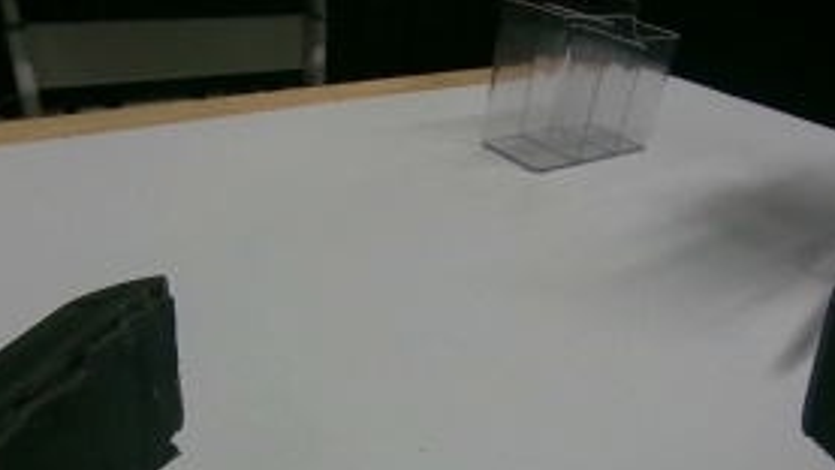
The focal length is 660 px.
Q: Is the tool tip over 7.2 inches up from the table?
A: no
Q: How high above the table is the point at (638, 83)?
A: 2.2 inches
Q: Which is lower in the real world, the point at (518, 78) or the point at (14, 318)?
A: the point at (14, 318)
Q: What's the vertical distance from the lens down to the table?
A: 6.5 inches
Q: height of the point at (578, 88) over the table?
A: 2.2 inches
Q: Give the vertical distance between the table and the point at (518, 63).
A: 2.5 inches
